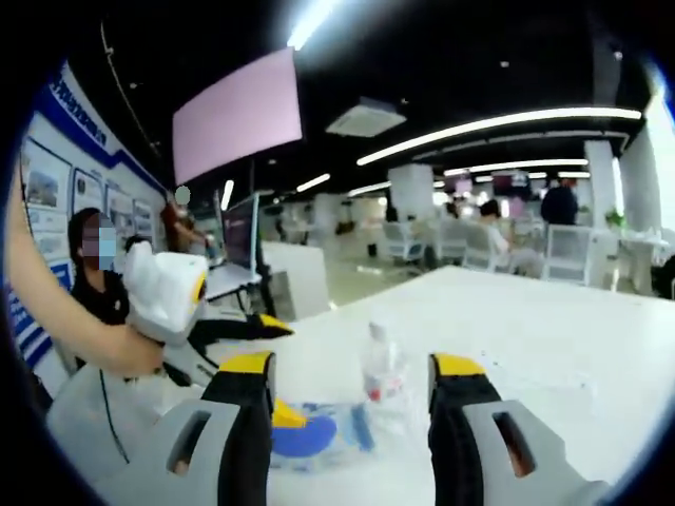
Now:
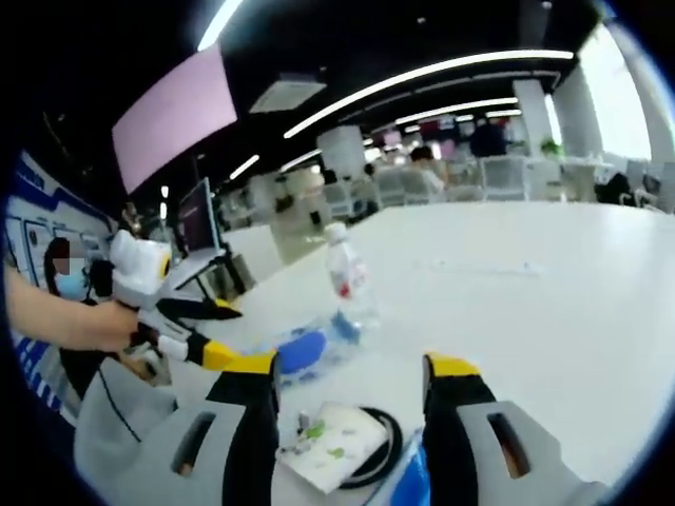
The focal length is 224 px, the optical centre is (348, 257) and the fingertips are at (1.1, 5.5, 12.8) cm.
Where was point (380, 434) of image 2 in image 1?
out of view
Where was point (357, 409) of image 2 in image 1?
out of view
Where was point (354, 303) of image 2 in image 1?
[382, 406]
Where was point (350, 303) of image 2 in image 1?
[377, 405]
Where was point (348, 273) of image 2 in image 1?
[382, 381]
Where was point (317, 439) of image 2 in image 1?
out of view
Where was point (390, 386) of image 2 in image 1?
out of view
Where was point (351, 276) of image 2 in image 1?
[385, 385]
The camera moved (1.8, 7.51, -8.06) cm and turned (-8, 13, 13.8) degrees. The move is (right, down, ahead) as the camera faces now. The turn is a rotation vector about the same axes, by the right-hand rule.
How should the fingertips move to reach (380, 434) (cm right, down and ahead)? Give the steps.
Match in image 1: out of view, so can't triangulate
Depth by eye ≈ 15.2 cm
Right of the camera ≈ 2.8 cm
Down from the camera ≈ 15.9 cm
Offset = (right, down, depth) − fingertips = (2.8, 15.9, 15.2) − (1.1, 5.5, 12.8) = (1.7, 10.4, 2.4) cm
Is that point where the fingertips would close? no
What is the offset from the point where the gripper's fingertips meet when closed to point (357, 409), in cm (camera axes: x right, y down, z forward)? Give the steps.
Match in image 1: out of view, so can't triangulate
Depth by eye ≈ 16.2 cm
Right of the camera ≈ 0.7 cm
Down from the camera ≈ 13.2 cm
Offset = (right, down, depth) − fingertips = (0.7, 13.2, 16.2) − (1.1, 5.5, 12.8) = (-0.4, 7.7, 3.4) cm
Is that point where the fingertips would close? no
